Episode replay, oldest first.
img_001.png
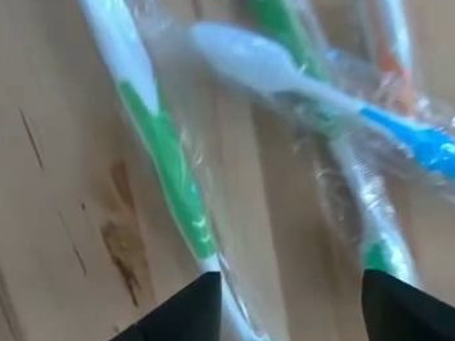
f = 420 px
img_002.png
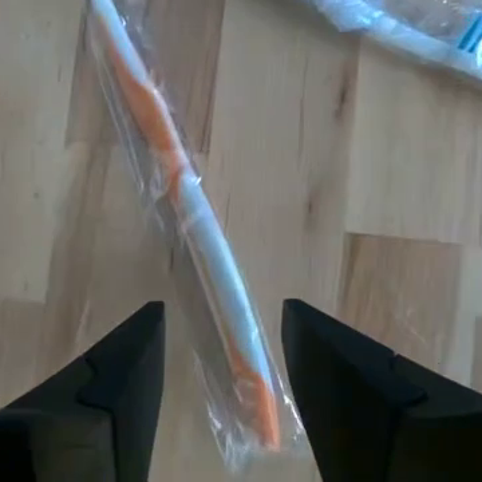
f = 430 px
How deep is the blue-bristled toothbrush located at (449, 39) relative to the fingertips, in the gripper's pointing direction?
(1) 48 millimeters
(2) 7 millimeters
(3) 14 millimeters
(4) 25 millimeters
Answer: (1)
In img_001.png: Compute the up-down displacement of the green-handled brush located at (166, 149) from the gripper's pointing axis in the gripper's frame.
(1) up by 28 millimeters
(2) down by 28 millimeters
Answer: (1)
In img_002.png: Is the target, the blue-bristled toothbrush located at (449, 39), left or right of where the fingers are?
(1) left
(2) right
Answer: (2)
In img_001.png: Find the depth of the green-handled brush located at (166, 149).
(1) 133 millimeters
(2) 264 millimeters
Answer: (1)
